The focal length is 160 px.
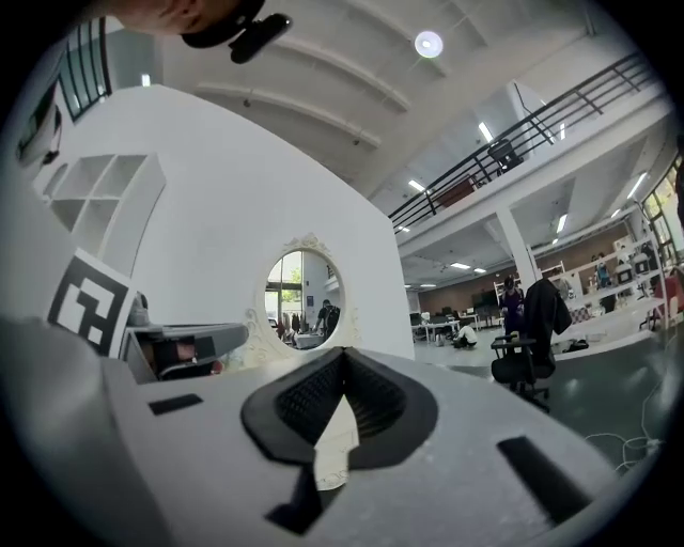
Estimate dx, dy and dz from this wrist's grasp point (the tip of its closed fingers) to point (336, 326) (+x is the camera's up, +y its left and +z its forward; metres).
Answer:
(-0.288, 0.051, 0.817)

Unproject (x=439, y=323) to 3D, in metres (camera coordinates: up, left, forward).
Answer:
(-2.031, -3.542, 5.363)

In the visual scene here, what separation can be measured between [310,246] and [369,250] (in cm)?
50.7

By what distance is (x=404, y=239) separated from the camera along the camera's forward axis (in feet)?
12.007

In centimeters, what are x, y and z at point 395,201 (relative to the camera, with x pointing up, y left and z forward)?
(245.4, -180.8, 537.1)

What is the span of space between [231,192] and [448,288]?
7.306 metres

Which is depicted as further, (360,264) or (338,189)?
(338,189)

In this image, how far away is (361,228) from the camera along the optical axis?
1305 mm

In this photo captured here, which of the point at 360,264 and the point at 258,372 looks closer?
the point at 258,372

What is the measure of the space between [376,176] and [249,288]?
5116mm

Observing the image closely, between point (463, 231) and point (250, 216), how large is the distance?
3531 millimetres

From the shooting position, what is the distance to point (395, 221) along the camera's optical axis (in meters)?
4.214

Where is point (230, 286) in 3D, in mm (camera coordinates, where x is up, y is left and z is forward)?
(-84, 554, 669)

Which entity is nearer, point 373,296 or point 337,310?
point 337,310

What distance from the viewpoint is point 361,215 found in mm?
1374

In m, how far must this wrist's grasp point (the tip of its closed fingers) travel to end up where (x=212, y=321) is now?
0.791

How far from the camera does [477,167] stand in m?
2.494

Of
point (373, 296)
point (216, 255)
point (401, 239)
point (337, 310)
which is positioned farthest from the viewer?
point (401, 239)

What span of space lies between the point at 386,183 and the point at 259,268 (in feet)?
16.085

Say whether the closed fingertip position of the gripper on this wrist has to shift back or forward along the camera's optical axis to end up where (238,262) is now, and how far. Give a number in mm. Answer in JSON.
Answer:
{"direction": "forward", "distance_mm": 612}

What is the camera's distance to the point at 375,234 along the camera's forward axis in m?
1.381

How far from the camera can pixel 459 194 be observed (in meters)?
2.721

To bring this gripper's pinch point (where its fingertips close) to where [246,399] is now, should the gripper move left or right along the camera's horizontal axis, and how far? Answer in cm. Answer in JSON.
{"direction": "left", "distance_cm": 3.4}

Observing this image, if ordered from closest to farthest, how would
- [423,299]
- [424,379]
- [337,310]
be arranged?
[424,379] < [337,310] < [423,299]

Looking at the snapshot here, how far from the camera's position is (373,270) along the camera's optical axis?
1.206 meters

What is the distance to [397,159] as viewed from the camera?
12.995 ft

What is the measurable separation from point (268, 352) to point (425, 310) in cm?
682.4
